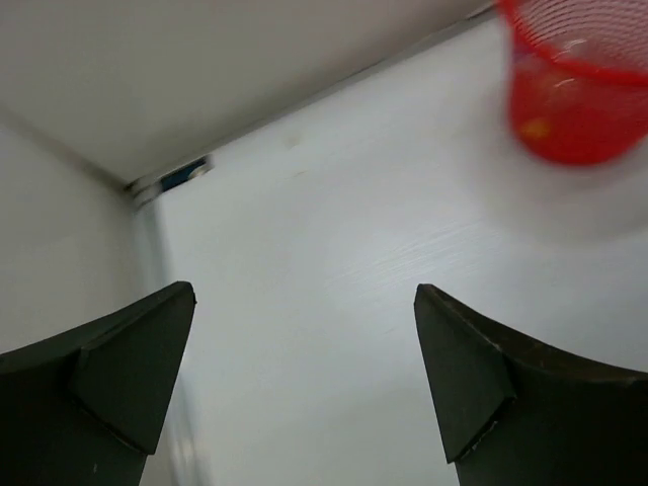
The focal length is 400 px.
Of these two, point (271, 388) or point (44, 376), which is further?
point (271, 388)

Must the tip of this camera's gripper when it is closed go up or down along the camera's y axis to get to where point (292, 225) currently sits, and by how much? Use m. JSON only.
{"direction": "up", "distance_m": 0.050}

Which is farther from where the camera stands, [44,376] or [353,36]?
[353,36]

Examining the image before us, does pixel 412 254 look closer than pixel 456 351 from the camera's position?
No

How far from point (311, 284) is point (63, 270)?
0.351 m

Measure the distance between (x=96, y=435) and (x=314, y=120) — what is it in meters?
0.629

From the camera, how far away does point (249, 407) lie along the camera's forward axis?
555 millimetres

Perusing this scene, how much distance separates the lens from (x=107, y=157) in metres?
0.684

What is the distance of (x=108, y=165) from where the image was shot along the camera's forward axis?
0.702 metres

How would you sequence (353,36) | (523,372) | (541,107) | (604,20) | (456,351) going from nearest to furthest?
(523,372) < (456,351) < (541,107) < (604,20) < (353,36)

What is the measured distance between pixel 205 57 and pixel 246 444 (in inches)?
21.62

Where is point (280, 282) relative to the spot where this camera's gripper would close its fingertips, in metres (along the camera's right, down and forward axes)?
(-0.047, 0.037, 0.446)

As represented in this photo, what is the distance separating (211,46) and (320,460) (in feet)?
1.902

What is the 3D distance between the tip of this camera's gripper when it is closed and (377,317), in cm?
41.0

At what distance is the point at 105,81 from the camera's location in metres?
0.555

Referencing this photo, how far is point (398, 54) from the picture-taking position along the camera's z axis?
65.4 centimetres

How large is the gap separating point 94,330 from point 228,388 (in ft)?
1.689

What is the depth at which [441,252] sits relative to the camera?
54.2 cm

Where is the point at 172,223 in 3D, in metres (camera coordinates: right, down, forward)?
(-0.248, -0.041, 0.686)

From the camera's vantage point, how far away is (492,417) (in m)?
0.081

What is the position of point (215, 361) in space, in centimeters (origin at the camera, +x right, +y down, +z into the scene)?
(-15.0, 17.1, 59.0)

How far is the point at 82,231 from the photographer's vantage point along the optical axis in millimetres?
622

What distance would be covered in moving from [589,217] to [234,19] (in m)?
0.533

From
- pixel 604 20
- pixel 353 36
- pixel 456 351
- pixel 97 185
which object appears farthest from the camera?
pixel 97 185

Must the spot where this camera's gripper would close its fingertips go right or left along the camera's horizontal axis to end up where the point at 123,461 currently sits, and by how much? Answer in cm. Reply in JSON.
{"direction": "left", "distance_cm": 4.4}

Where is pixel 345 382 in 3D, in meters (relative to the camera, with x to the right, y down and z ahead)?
(0.039, 0.180, 0.528)

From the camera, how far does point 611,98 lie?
14.36 inches
